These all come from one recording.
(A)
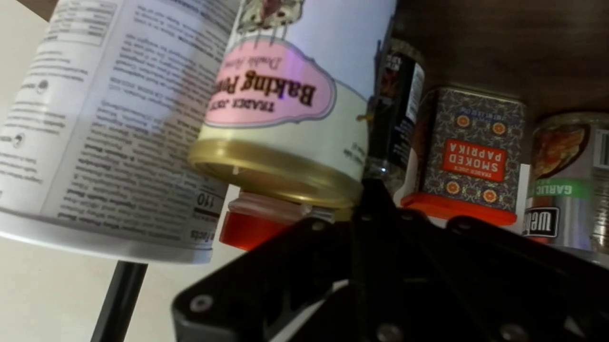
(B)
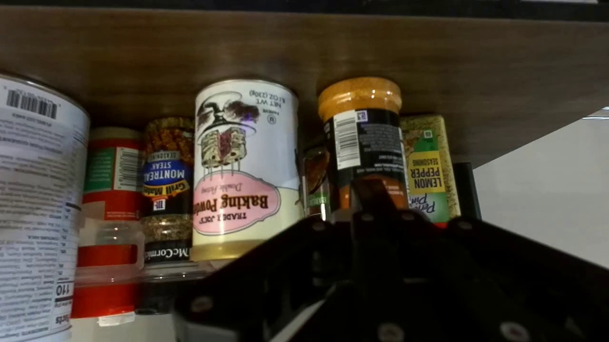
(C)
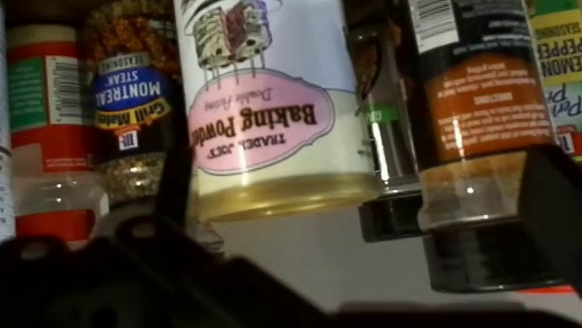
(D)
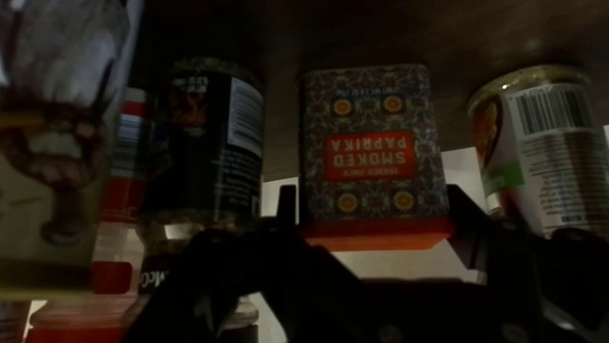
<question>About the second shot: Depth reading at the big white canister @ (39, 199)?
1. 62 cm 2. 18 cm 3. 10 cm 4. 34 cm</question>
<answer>2</answer>
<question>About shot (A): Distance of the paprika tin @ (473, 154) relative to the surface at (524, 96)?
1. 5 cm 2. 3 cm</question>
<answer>1</answer>
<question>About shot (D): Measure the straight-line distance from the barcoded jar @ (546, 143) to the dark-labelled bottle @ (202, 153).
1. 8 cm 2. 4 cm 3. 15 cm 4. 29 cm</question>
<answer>3</answer>
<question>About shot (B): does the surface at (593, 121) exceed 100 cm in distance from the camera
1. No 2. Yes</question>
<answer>1</answer>
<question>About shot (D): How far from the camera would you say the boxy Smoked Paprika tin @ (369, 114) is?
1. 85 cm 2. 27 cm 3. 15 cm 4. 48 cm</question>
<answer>3</answer>
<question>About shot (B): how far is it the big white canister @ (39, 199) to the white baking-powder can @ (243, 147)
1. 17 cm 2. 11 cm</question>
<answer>2</answer>
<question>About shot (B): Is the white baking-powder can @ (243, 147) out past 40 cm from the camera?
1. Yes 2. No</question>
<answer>2</answer>
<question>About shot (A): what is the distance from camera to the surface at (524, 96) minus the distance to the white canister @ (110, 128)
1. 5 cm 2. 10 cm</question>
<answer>2</answer>
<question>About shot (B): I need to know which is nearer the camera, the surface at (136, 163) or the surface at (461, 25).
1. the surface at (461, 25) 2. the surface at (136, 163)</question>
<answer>1</answer>
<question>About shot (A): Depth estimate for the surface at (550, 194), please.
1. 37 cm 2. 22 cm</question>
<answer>2</answer>
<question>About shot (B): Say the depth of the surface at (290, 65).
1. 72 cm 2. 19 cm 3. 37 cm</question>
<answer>2</answer>
